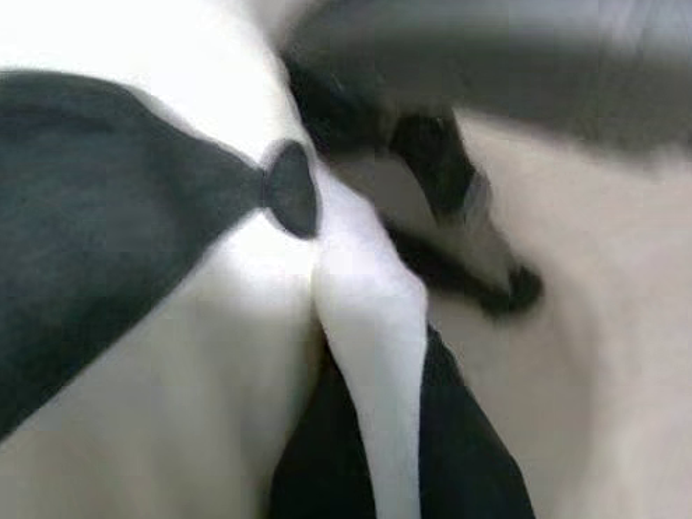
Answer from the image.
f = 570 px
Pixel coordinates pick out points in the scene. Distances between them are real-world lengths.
distance from point (624, 390) to point (406, 134)?

43.9 cm

distance from point (385, 80) to point (561, 301)?

43.1 cm

distance from point (558, 13) to point (341, 346)?

21.7 cm

Pick the nearer of point (361, 20) and point (558, 13).

point (558, 13)

Point (624, 390) nearer to the lens than point (341, 346)? True or false?

false

Say the depth of point (385, 80).

30.2 cm

